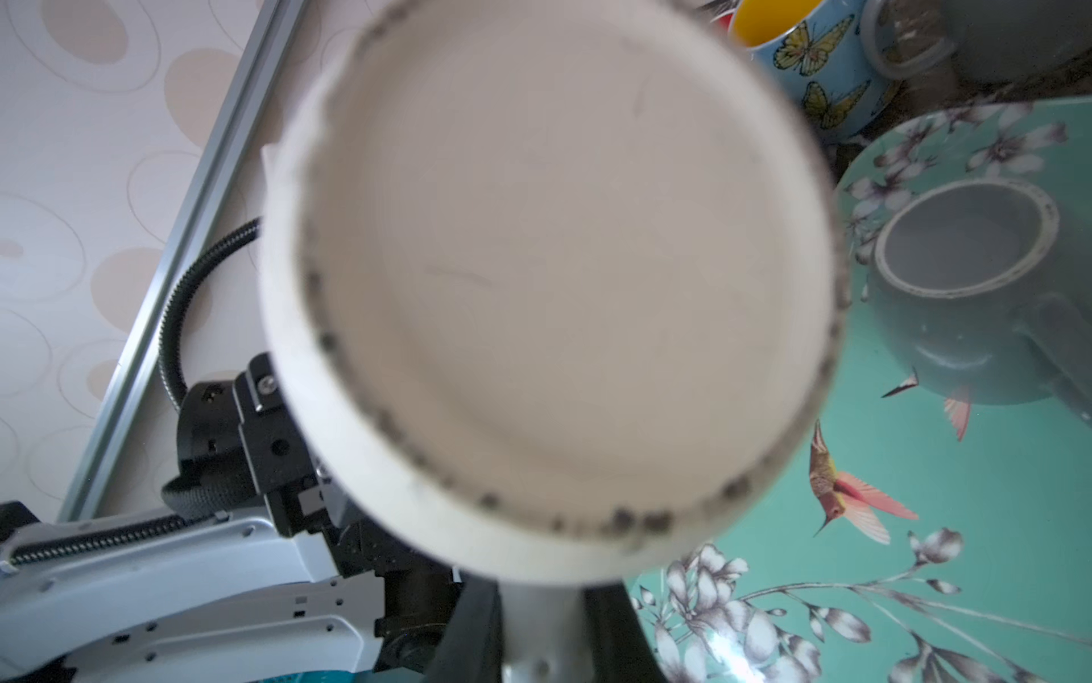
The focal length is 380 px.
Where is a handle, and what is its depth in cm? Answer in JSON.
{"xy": [541, 639], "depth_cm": 6.3}
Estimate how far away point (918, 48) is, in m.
0.30
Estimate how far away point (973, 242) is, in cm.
15.6
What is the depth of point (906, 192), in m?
0.27
